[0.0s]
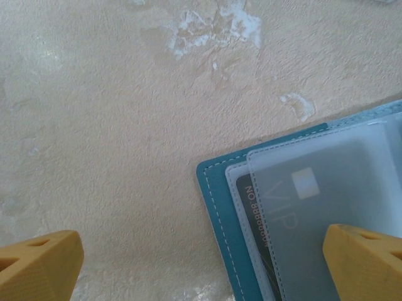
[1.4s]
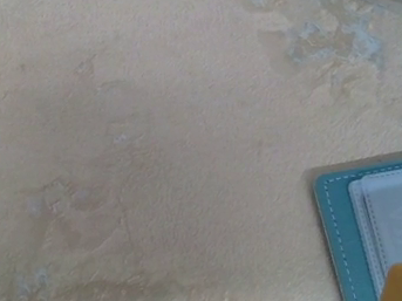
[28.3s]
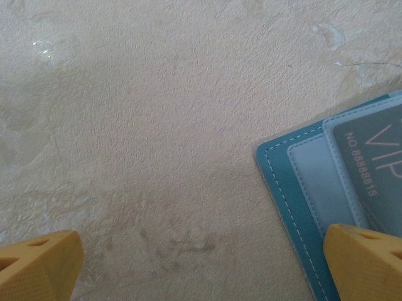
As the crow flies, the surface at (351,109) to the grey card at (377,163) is 23 mm.
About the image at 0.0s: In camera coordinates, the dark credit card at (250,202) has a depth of 100 mm.
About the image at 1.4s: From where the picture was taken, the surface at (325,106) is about 202 mm away.
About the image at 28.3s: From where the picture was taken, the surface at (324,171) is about 95 mm away.
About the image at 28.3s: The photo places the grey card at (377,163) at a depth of 91 mm.
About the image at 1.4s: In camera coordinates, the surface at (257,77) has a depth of 202 mm.
